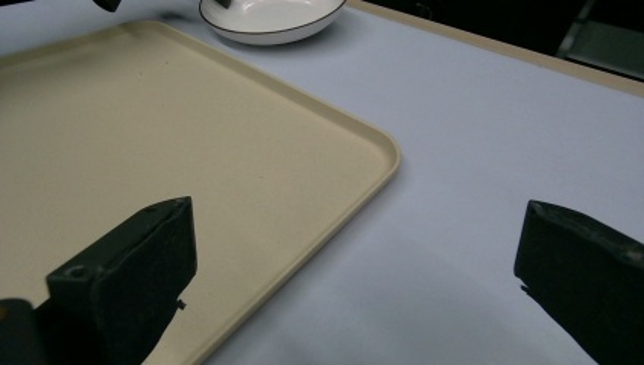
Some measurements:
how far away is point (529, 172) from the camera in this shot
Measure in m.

Looks like 0.253 m.

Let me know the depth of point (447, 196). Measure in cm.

It's about 23.5 cm away.

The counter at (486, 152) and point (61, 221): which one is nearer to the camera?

Point (61, 221), by the look of it.

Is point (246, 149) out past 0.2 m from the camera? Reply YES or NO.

YES.

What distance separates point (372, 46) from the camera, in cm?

Looks like 39.0 cm.

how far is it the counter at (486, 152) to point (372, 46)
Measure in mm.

About 198 mm.

